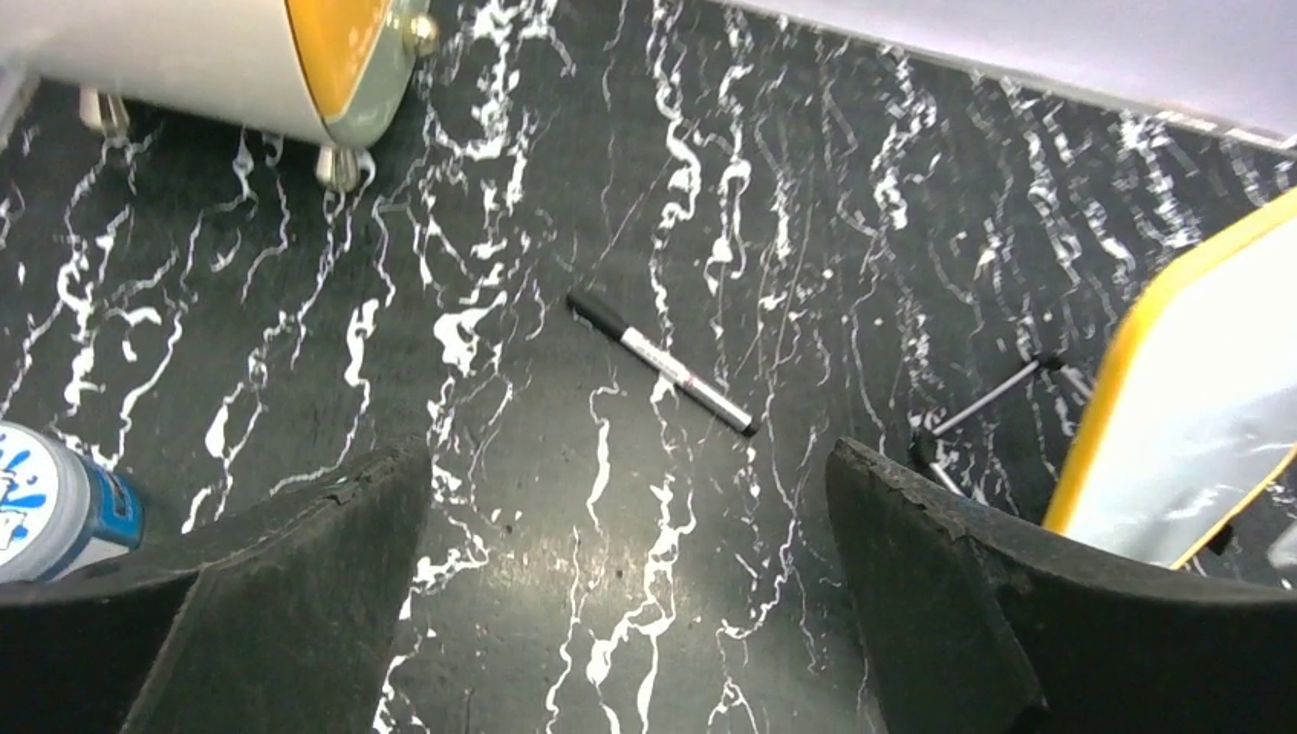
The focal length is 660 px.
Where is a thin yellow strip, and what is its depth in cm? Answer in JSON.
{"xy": [1190, 266], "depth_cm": 18.7}
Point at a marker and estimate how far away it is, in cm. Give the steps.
Pixel: (588, 305)
Opposite edges: (569, 292), (758, 430)
Span in the image = √((758 - 569)² + (430 - 292)²) = 234 px
Actual span ≈ 14.2 cm
Distance = focal length × actual span / span in the image = 660 × 14.2 / 234 = 40.1 cm
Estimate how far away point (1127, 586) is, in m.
0.07
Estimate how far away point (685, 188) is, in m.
0.47
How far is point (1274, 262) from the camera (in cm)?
20.3
